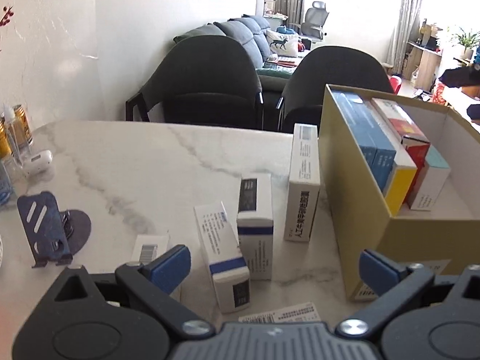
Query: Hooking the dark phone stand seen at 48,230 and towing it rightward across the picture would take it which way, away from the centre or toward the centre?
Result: Toward the centre.
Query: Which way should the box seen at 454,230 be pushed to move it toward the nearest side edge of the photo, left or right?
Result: Right.
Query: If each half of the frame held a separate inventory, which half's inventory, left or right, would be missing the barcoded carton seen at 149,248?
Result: Right.
